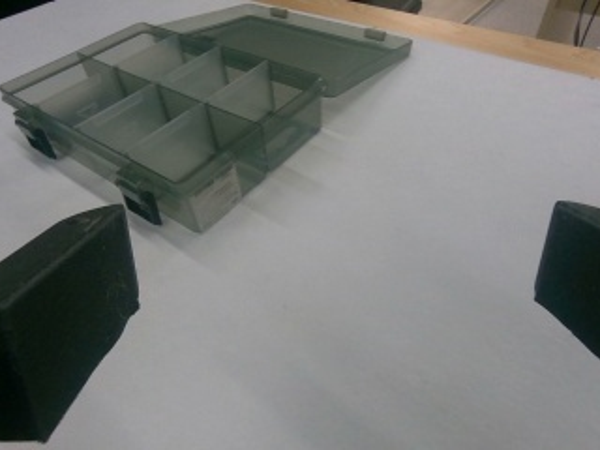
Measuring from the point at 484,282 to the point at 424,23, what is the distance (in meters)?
0.353

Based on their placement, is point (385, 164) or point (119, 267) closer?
point (119, 267)

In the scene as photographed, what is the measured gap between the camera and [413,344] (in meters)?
0.186

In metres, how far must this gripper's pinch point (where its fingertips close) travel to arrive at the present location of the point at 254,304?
0.105

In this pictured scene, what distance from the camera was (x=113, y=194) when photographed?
269 millimetres

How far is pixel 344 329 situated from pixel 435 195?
0.107 metres

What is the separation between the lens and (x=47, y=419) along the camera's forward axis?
6.1 cm

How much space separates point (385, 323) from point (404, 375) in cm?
2.6

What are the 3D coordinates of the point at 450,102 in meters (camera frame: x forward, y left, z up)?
(0.317, -0.118, 0.096)

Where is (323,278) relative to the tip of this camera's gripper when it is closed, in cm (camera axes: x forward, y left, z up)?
(10.2, -0.2, -2.2)

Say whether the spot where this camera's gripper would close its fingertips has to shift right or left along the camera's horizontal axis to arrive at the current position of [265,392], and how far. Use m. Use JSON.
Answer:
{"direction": "left", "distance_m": 0.026}

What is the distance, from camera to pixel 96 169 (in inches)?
10.68

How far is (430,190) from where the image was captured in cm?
25.3

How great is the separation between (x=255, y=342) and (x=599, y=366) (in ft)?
0.496

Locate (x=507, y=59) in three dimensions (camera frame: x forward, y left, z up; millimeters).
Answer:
(353, -182, 146)

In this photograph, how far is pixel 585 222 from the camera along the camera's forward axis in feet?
0.249

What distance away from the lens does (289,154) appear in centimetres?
28.2

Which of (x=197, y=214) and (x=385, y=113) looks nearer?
(x=197, y=214)

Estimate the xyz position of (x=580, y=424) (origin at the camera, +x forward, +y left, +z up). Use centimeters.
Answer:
(15.8, -11.1, -7.9)

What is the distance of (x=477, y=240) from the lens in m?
0.223

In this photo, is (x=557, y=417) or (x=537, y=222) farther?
(x=537, y=222)

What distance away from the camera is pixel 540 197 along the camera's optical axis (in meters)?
0.241

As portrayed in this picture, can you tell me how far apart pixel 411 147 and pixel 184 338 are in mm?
192

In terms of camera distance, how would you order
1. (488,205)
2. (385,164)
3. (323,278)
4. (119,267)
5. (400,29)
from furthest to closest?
(400,29) > (385,164) > (488,205) > (323,278) > (119,267)

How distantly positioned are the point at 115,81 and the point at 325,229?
0.665 ft

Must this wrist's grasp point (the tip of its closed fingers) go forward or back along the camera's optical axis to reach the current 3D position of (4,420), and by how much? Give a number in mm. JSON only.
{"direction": "back", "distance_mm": 53}

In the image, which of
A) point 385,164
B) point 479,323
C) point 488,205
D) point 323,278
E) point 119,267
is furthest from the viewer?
point 385,164
